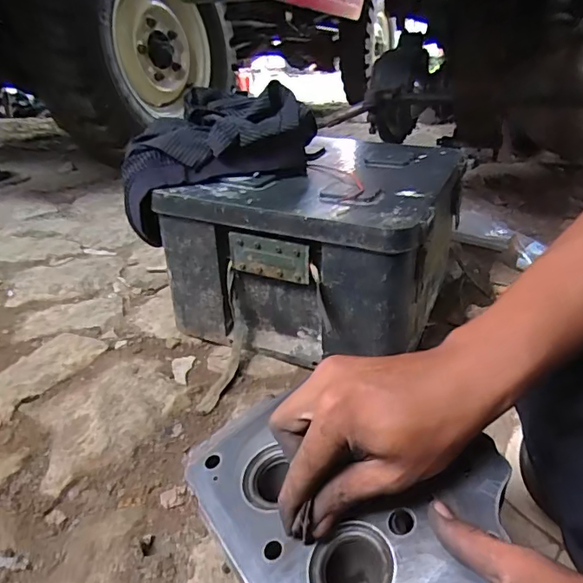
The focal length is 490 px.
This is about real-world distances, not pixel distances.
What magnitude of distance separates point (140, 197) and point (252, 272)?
17.9cm

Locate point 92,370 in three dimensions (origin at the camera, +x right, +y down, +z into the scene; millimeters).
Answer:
(-270, 107, 687)

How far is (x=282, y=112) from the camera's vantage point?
693 millimetres

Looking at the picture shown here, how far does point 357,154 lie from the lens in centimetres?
78.8

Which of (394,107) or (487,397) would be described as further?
(394,107)

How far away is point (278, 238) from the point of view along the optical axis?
1.979ft

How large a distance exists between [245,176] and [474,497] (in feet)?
1.660

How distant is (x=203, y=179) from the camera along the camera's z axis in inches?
26.21

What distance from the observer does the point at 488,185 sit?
1.471 m

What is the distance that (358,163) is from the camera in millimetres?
757

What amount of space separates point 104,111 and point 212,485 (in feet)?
4.268

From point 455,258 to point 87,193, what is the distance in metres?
1.075

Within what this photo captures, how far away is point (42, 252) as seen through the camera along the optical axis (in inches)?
42.62

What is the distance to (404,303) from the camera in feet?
1.946

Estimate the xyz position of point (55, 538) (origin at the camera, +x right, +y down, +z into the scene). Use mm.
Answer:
(-212, 223, 456)

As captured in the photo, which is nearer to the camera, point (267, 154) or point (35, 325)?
point (267, 154)

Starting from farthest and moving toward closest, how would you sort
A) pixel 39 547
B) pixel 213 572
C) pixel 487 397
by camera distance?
pixel 39 547
pixel 213 572
pixel 487 397

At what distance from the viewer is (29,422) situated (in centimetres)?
59.4

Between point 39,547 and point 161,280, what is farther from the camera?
point 161,280

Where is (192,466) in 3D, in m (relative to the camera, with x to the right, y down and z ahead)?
(-0.074, 0.133, 0.376)

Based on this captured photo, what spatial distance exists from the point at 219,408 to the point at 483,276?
57.2 cm

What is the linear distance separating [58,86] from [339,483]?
1.535 metres

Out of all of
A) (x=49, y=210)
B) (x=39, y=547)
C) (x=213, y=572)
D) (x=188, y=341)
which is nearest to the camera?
(x=213, y=572)
